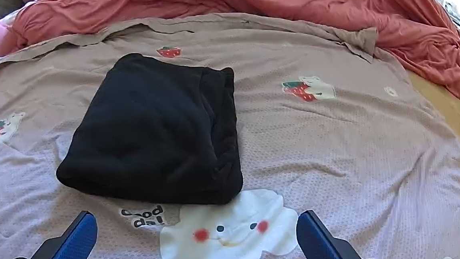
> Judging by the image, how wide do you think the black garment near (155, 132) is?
approx. 18.9 cm
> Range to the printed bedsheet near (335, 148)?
approx. 29.8 cm
